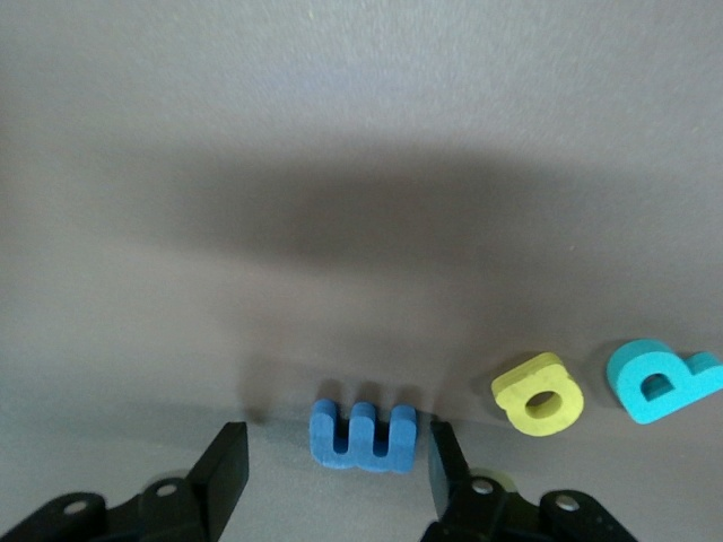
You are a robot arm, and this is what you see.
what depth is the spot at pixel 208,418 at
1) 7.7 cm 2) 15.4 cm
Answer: 2) 15.4 cm
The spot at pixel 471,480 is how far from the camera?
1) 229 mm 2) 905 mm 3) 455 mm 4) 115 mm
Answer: 4) 115 mm
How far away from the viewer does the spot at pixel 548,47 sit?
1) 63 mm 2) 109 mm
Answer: 2) 109 mm
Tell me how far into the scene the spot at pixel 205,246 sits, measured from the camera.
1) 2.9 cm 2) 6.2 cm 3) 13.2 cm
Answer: 3) 13.2 cm
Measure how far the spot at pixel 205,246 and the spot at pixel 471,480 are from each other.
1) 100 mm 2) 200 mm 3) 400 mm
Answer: 1) 100 mm
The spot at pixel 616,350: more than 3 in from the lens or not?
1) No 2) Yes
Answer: 2) Yes
